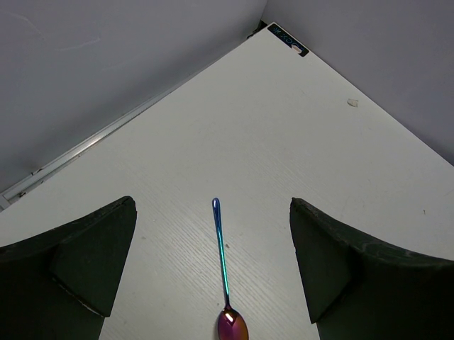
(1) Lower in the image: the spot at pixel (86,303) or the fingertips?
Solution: the spot at pixel (86,303)
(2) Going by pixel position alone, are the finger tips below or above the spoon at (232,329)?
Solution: above
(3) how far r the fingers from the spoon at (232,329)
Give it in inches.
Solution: 10.6
